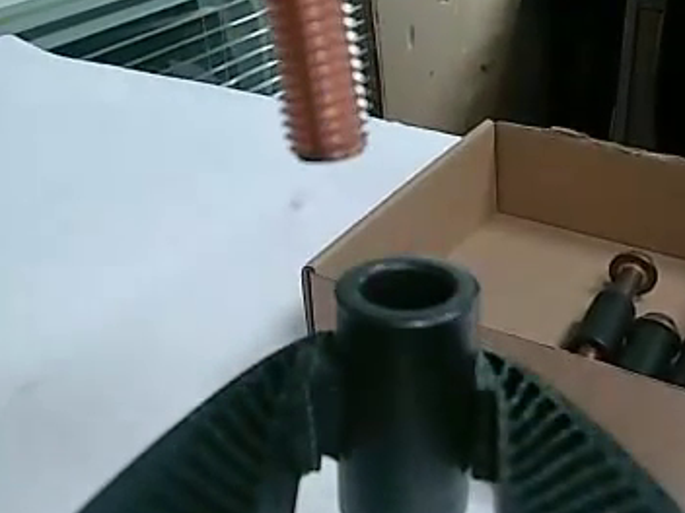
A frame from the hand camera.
By what amount is point x=469, y=457 deeper than point x=244, y=494? A rough figure will do.
3 centimetres

How much more depth does point x=452, y=82 have than point x=115, y=203? A rough figure will do.
94 centimetres

Out of point x=643, y=339 and point x=131, y=251, which one is the farther away?
point x=131, y=251

Give the depth of point x=320, y=280 relative to the camera. A rough figure will do.
32 centimetres

